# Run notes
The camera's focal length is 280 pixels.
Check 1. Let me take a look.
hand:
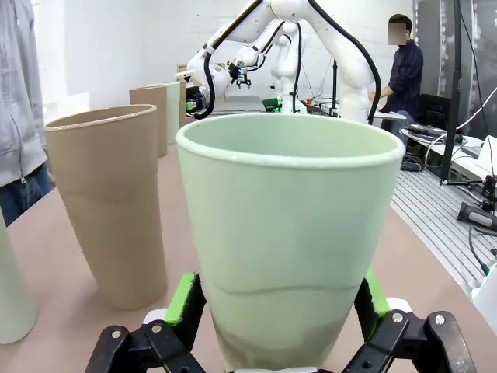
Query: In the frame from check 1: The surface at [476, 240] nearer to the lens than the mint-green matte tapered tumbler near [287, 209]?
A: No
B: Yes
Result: A
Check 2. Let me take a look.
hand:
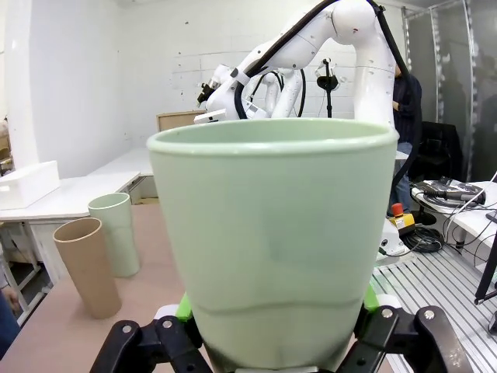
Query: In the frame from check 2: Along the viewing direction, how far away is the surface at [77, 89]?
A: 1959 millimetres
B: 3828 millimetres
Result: A
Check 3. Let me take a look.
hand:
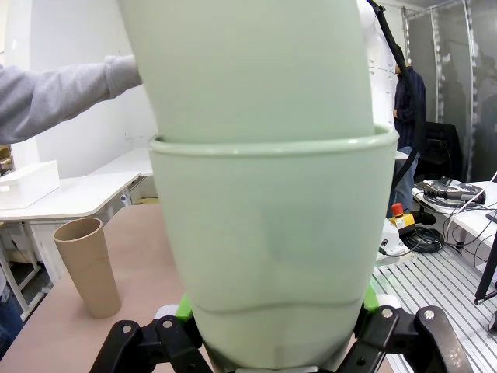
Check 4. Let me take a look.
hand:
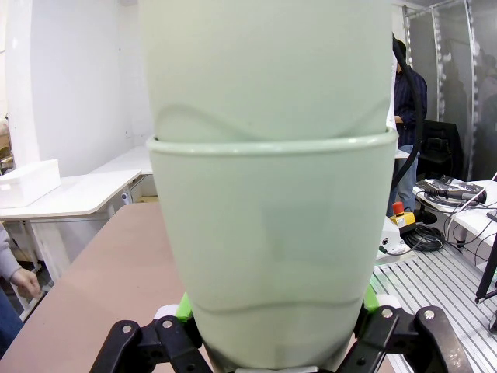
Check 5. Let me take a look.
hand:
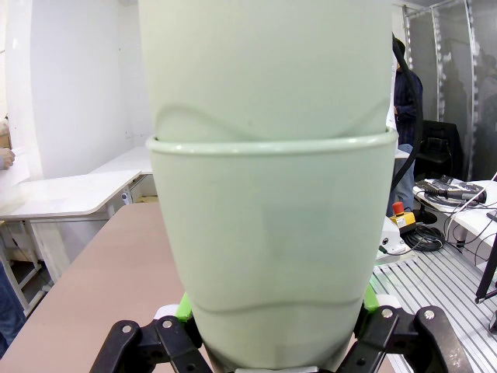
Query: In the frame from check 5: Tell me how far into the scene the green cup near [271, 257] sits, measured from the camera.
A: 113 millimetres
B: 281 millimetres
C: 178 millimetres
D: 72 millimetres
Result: D
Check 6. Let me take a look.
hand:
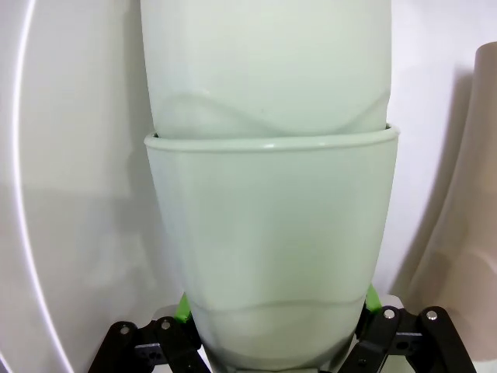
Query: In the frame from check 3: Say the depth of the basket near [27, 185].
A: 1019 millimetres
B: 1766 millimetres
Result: A
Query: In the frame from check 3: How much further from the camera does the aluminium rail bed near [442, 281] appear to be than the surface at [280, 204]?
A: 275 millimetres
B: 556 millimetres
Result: B
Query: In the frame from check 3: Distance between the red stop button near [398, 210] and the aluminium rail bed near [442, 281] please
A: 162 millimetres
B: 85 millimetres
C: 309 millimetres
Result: C
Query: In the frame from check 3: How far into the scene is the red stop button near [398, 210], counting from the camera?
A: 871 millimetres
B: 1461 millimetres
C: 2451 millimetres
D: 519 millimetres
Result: A
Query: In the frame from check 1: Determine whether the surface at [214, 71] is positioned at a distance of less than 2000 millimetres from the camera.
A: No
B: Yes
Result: B
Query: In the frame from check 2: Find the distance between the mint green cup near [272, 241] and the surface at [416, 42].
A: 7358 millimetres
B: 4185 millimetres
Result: B
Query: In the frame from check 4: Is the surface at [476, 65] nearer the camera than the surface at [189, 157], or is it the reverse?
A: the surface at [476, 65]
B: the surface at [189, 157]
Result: B
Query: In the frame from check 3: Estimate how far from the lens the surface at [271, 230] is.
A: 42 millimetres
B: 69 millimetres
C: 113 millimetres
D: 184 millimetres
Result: B
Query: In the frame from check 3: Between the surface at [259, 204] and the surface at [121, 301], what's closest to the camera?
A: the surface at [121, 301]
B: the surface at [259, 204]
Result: B
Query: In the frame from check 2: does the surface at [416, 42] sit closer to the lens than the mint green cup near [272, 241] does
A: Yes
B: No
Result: B
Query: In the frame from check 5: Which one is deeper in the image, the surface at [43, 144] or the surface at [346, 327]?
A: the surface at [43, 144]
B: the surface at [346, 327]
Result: A
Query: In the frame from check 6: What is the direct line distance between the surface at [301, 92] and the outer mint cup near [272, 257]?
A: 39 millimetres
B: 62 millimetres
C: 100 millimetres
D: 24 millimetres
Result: A
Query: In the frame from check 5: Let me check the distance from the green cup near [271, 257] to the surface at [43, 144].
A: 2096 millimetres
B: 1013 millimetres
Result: A
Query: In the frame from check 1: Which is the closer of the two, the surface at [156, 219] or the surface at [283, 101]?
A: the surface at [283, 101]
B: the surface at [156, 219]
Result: B
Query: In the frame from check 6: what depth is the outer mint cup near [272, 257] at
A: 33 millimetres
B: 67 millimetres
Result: B
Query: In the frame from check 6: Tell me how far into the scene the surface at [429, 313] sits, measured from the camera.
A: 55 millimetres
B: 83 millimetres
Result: B
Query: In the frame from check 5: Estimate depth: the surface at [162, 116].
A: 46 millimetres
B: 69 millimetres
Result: B
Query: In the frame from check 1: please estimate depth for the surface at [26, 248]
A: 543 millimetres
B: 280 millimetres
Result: B
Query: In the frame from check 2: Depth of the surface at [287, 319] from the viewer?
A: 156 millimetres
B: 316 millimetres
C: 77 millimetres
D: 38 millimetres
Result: C
